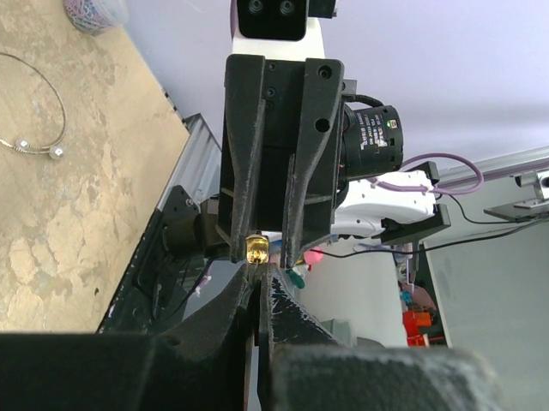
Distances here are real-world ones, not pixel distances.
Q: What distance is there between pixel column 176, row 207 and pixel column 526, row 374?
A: Roughly 258.4 centimeters in a straight line.
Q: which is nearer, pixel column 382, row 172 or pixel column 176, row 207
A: Pixel column 382, row 172.
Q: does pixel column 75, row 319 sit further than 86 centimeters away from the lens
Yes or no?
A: No
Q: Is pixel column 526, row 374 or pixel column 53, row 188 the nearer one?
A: Pixel column 53, row 188 is the nearer one.
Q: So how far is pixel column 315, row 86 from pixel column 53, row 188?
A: Around 34.2 centimeters.
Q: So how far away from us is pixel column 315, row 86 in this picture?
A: That's 20.0 centimeters.
